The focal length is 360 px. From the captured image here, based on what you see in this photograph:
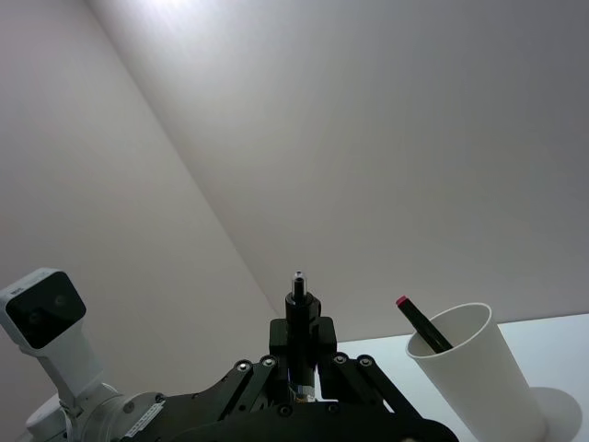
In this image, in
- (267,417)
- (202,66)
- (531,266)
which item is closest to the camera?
(267,417)

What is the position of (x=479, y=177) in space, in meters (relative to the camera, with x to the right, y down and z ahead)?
(0.238, -0.057, 0.461)

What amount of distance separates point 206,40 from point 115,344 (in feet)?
2.252

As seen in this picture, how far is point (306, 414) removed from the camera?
0.107m

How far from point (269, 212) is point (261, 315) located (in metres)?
0.329

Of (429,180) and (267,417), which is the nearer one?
(267,417)

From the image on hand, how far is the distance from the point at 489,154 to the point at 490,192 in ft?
0.167

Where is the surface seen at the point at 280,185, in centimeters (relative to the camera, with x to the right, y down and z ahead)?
(-2.6, -7.6, 76.3)

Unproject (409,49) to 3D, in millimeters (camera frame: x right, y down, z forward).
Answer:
(147, -217, 454)

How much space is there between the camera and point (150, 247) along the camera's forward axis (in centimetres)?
90.6

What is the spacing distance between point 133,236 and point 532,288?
2.706ft

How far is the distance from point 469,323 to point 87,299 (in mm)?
773

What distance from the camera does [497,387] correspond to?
0.306 metres

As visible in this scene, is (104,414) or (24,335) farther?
(104,414)

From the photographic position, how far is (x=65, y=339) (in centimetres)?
25.5

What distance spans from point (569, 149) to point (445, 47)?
17.6 centimetres

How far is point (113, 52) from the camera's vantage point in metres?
0.994

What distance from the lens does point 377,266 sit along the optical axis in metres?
0.661

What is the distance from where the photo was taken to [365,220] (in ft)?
2.078

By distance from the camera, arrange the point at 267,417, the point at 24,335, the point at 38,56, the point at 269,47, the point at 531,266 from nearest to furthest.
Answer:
the point at 267,417 < the point at 24,335 < the point at 531,266 < the point at 269,47 < the point at 38,56

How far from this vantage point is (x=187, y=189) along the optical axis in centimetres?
100.0

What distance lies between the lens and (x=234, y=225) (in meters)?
0.987
